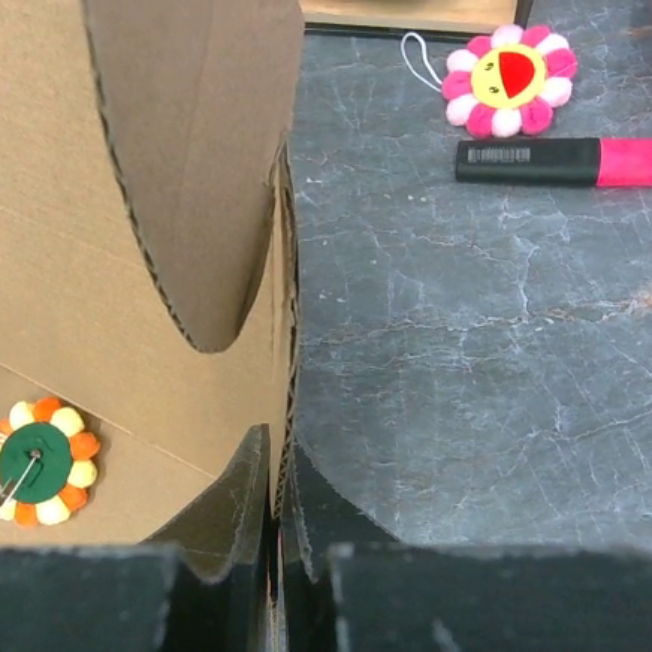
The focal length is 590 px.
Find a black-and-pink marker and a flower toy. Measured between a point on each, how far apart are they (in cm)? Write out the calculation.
Black-and-pink marker: pixel (586, 160), depth ≈ 30.5 cm
Flower toy: pixel (38, 455), depth ≈ 30.1 cm
Offset across the image ≈ 32.6 cm
Depth offset = 30.5 − 30.1 = 0.4 cm
Straight-line distance = √(offset across the image² + depth offset²) = √(32.6² + 0.4²) = 32.6 cm
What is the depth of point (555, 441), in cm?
28.4
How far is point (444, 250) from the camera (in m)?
0.321
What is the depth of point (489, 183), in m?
0.326
